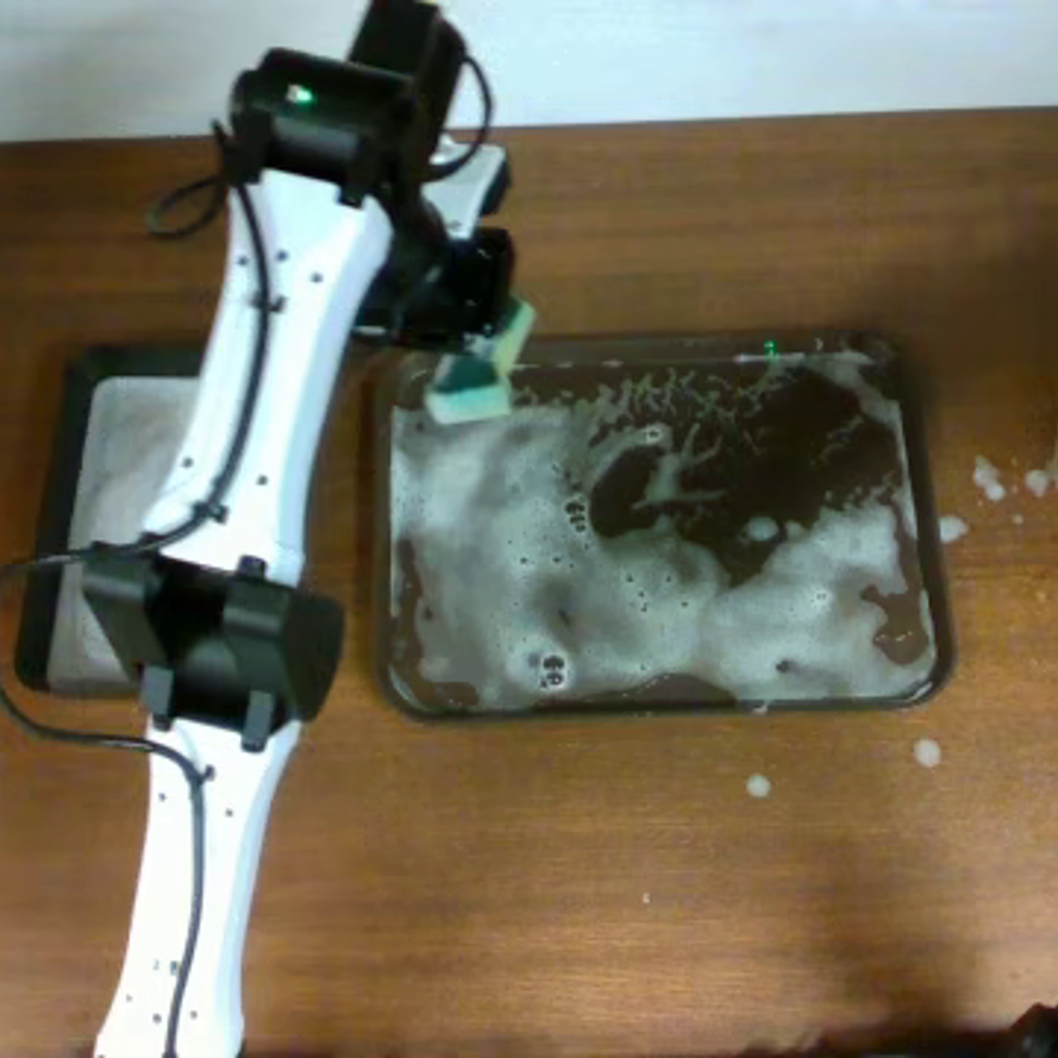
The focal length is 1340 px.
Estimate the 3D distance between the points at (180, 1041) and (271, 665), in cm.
21.8
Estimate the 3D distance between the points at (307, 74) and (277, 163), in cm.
4.3
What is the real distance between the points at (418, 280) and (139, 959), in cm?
37.7
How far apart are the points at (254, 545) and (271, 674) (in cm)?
6.4
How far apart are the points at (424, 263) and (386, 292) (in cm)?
3.0
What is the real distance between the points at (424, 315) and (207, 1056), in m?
0.407
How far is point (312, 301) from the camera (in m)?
0.589
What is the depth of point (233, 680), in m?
0.632
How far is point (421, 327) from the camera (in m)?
0.762
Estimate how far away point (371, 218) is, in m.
0.601
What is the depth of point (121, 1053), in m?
0.674
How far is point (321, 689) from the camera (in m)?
0.654
